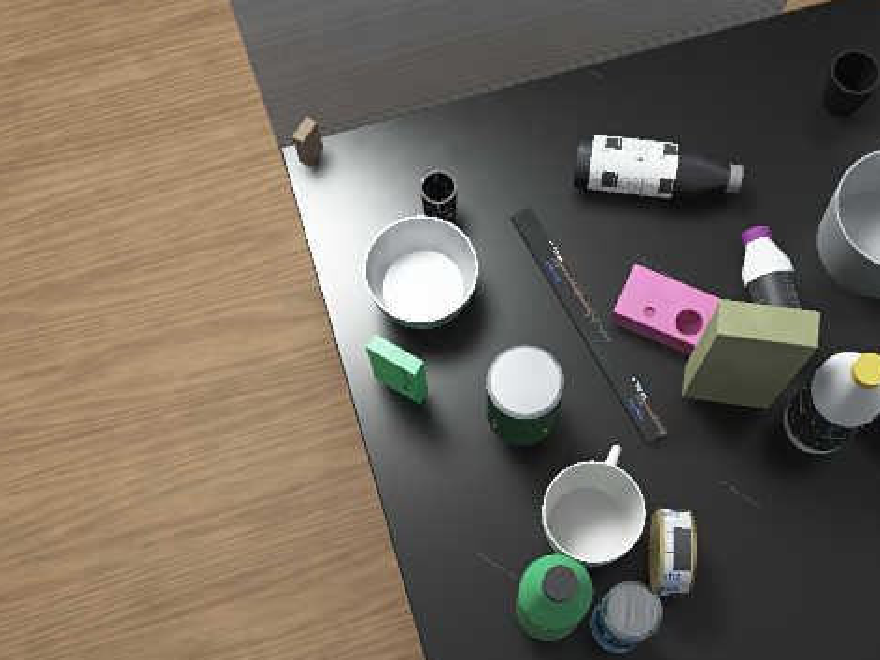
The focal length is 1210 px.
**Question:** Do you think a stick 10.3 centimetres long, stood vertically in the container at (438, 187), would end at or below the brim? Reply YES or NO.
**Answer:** NO

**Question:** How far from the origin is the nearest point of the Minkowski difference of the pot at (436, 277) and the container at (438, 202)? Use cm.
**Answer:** Around 1.7 centimetres

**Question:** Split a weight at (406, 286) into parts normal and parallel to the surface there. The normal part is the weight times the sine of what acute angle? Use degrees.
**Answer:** Around 90°

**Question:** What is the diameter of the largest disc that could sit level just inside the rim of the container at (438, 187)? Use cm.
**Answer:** Around 3.4 centimetres

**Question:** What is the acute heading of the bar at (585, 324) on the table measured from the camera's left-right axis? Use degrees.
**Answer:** Around 62°

